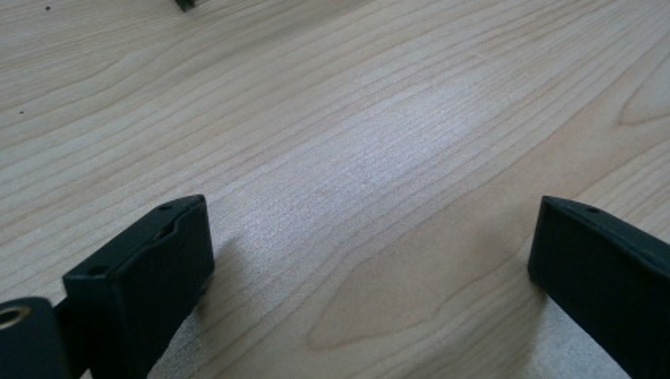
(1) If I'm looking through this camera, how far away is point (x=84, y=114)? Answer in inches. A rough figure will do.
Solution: Approximately 5 in.
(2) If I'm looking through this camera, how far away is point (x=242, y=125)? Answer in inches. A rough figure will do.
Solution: Approximately 5 in.
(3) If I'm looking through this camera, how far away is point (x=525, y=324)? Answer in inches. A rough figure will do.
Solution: Approximately 4 in.
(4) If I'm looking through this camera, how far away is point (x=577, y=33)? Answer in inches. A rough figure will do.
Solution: Approximately 6 in.
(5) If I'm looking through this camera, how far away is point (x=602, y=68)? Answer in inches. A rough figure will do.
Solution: Approximately 5 in.
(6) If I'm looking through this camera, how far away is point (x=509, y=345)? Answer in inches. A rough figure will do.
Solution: Approximately 4 in.
